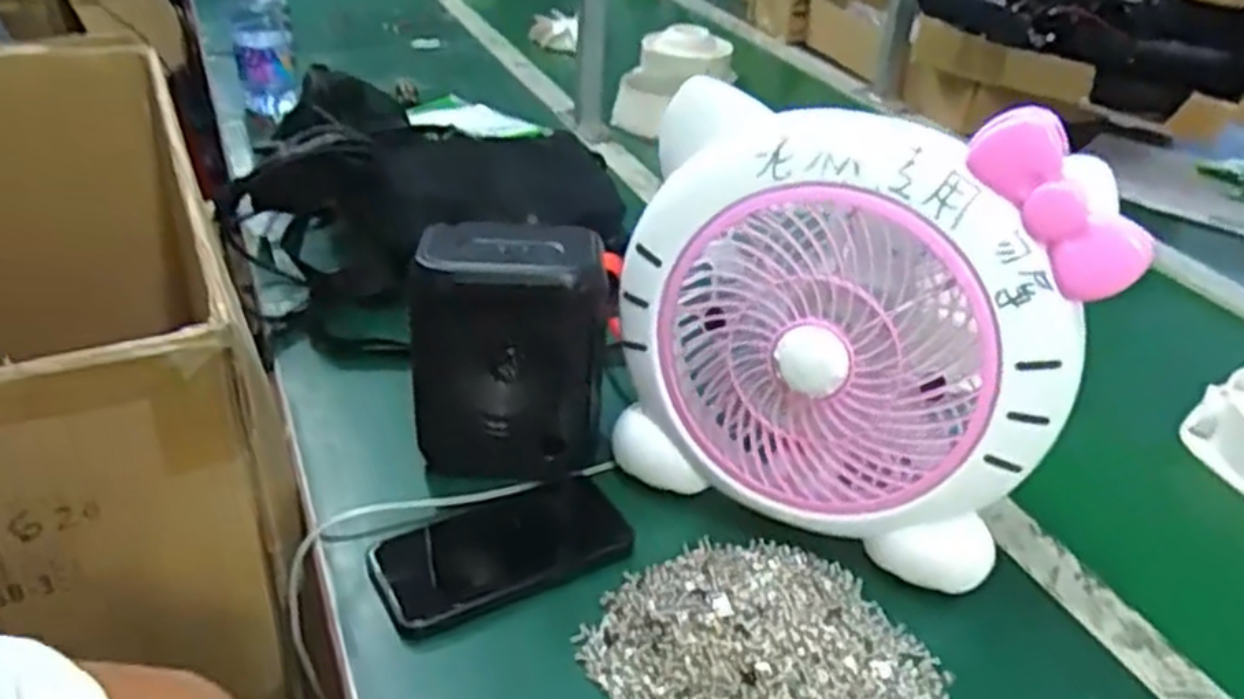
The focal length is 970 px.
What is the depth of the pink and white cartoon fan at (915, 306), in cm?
55.1
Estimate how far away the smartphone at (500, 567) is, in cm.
57.2
